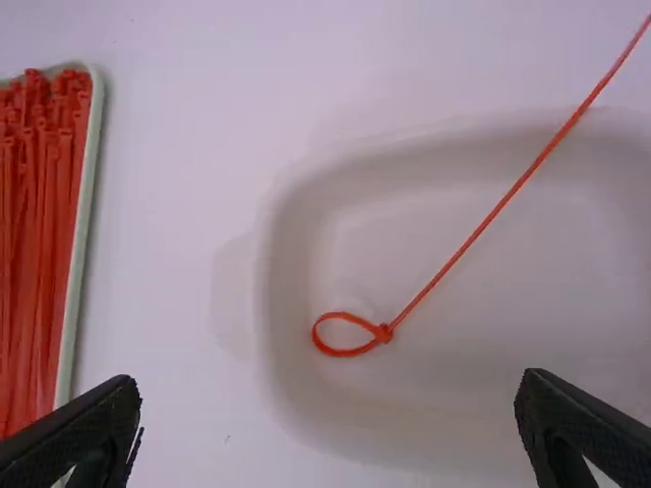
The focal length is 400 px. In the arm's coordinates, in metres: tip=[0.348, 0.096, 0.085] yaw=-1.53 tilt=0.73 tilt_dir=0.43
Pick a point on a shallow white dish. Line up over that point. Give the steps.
Shallow white dish: pixel (364, 219)
Where the gripper would land: (405, 362)
Gap right in the image ~ -0.019 m
Gap up in the image ~ 0.079 m
Image right, in the arm's axes = (cos(yaw), sin(yaw)) = (cos(-1.53), sin(-1.53)) = (0.041, -0.999)
Image up, in the arm's axes = (-sin(yaw), cos(yaw)) = (0.999, 0.041)
Move = gap right * image right + gap up * image up = -0.019 * (0.041, -0.999) + 0.079 * (0.999, 0.041) = (0.078, 0.022) m
Target = tip + move = (0.348, 0.096) + (0.078, 0.022) = (0.426, 0.118) m
Distance to move = sqrt(0.078**2 + 0.022**2) = 0.081 m
Lined up before moving (within 0.02 m)? 0.081 >= 0.02, so no
